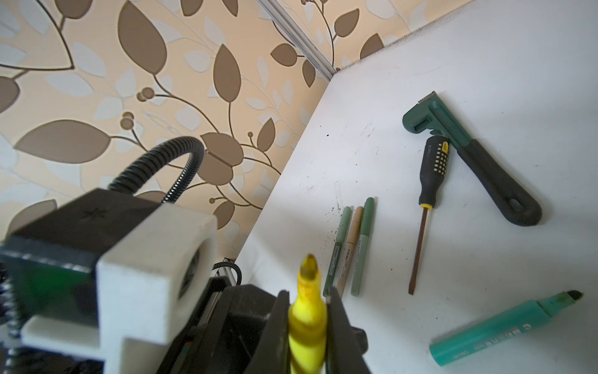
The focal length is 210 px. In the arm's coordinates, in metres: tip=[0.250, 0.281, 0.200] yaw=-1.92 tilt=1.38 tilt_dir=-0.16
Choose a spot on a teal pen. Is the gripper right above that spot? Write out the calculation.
Teal pen: pixel (530, 314)
Going straight down, the gripper lands at: (304, 301)
Offset right in the picture ≈ 0.066 m
Offset up in the picture ≈ 0.017 m, ignoring height (the point only appears below the landing spot because of the viewpoint)
Picture right, in the arm's axes = (cos(yaw), sin(yaw)) = (cos(-1.92), sin(-1.92)) = (-0.342, -0.940)
Picture up, in the arm's axes = (-sin(yaw), cos(yaw)) = (0.940, -0.342)
Move = offset right × picture right + offset up × picture up = 0.066 × (-0.342, -0.940) + 0.017 × (0.940, -0.342) = (-0.007, -0.068) m
Goal = tip + move = (0.250, 0.281) + (-0.007, -0.068) = (0.243, 0.213) m
Distance to move = √((-0.007)² + (-0.068)²) = 0.068 m
Lined up (within 0.02 m)? 0.068 ≥ 0.02, so no
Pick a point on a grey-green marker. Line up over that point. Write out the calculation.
Grey-green marker: pixel (368, 207)
Going straight down, the gripper lands at: (304, 301)
Offset right in the picture ≈ -0.034 m, ignoring height (the point only appears right of the landing spot because of the viewpoint)
Offset up in the picture ≈ 0.180 m
Picture right, in the arm's axes = (cos(yaw), sin(yaw)) = (cos(-1.92), sin(-1.92)) = (-0.342, -0.940)
Picture up, in the arm's axes = (-sin(yaw), cos(yaw)) = (0.940, -0.342)
Move = offset right × picture right + offset up × picture up = -0.034 × (-0.342, -0.940) + 0.180 × (0.940, -0.342) = (0.181, -0.030) m
Goal = tip + move = (0.250, 0.281) + (0.181, -0.030) = (0.431, 0.251) m
Distance to move = √(0.181² + (-0.030)²) = 0.183 m
Lined up before moving (within 0.02 m)? 0.183 ≥ 0.02, so no
